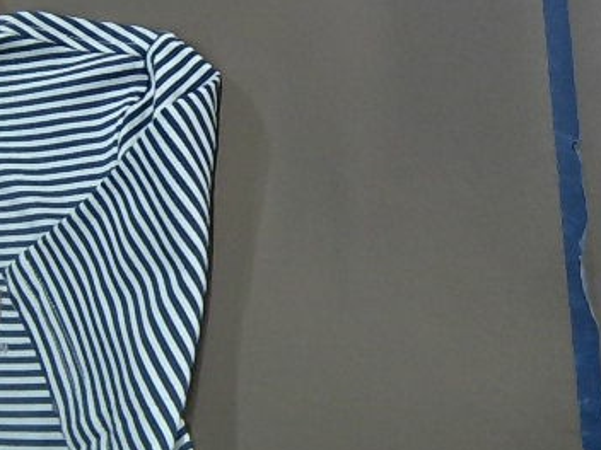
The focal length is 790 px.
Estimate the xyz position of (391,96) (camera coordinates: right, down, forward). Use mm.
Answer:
(39, -55, 334)

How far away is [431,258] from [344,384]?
62 mm

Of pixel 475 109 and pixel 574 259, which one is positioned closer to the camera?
pixel 574 259

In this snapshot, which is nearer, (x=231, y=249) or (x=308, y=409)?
(x=308, y=409)

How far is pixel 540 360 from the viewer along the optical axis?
0.290 metres

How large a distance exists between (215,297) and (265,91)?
0.096 m

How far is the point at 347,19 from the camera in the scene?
13.79 inches

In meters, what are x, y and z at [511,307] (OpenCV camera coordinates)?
(0.081, 0.032, 0.298)

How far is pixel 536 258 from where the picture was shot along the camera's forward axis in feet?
0.973

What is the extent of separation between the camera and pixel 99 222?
385 millimetres

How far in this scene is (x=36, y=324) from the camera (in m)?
0.393

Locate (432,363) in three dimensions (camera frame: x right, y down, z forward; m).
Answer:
(0.052, 0.054, 0.308)

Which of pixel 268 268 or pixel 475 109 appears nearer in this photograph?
pixel 475 109

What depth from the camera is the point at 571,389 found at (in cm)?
28.4

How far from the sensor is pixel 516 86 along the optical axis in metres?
0.311

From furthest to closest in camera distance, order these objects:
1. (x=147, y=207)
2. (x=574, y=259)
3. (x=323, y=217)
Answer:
(x=147, y=207)
(x=323, y=217)
(x=574, y=259)

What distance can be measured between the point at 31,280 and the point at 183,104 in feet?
0.377

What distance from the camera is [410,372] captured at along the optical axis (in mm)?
312

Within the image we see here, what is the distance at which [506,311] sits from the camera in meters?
0.299

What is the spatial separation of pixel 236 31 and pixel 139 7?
6.0 cm

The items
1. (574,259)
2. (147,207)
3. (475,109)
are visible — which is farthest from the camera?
(147,207)

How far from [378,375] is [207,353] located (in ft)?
0.265

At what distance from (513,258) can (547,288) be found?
0.058ft
